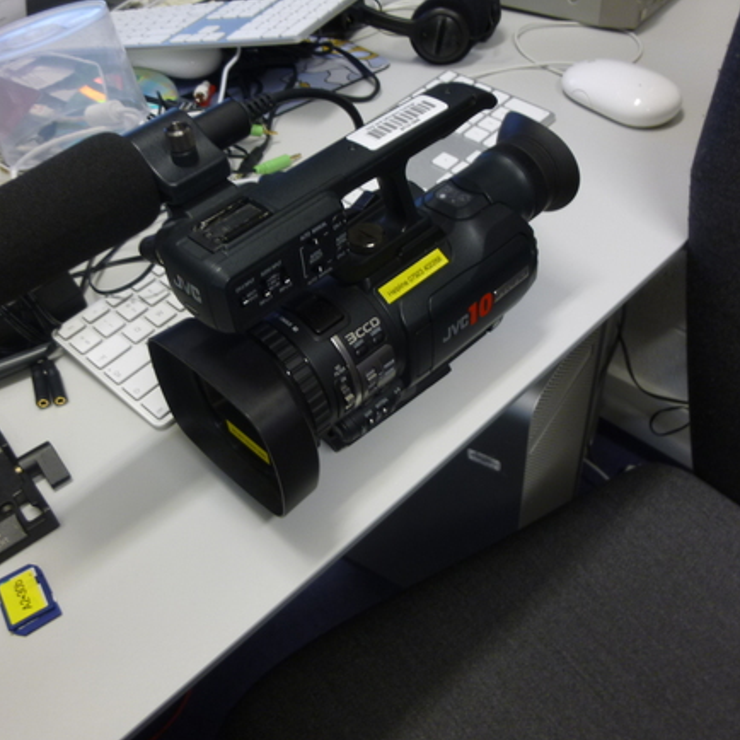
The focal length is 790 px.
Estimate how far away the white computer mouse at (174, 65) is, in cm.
80.5
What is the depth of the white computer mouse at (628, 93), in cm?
66.0
